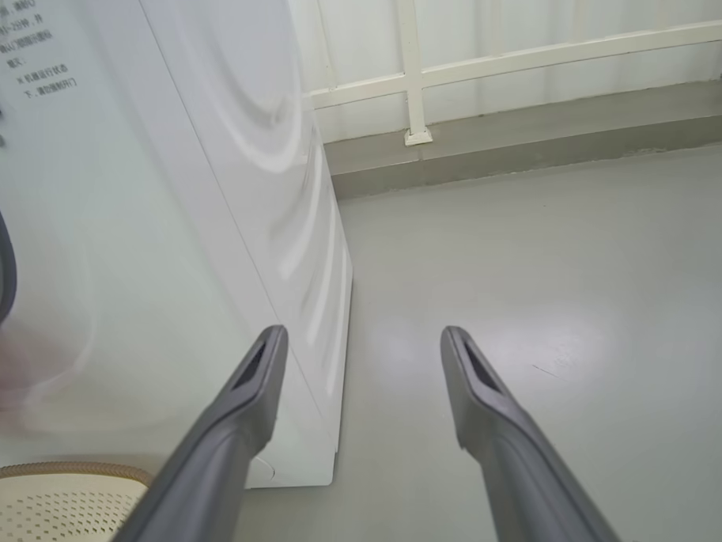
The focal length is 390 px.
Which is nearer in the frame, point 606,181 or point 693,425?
point 693,425

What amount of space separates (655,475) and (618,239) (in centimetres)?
49.0

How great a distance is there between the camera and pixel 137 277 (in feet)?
0.85

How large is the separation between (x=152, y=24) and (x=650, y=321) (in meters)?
0.72

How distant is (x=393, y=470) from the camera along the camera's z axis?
48.7 cm

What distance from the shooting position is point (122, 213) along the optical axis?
231mm

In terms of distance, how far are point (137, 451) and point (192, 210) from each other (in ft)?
1.08

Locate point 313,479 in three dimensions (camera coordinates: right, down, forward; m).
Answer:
(-0.057, 0.250, 0.443)

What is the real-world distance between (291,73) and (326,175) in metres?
0.18

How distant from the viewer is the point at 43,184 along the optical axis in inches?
9.44

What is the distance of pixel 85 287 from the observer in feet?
0.91

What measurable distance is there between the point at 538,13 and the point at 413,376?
1.02m

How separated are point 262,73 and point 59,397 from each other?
0.38m

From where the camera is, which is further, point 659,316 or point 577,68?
point 577,68

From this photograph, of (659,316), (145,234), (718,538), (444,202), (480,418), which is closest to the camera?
(480,418)

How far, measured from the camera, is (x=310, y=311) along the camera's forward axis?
471 mm

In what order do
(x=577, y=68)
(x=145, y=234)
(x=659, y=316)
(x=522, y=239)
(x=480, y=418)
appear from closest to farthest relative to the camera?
1. (x=480, y=418)
2. (x=145, y=234)
3. (x=659, y=316)
4. (x=522, y=239)
5. (x=577, y=68)

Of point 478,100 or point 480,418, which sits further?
point 478,100

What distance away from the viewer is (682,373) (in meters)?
0.52

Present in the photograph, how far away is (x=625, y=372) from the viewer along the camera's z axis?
0.54 meters

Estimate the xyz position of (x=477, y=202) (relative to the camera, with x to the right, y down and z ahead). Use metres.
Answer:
(0.291, -0.170, 1.003)

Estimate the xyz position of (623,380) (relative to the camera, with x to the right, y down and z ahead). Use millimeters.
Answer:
(365, 153, 530)

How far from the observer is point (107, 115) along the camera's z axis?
199 mm
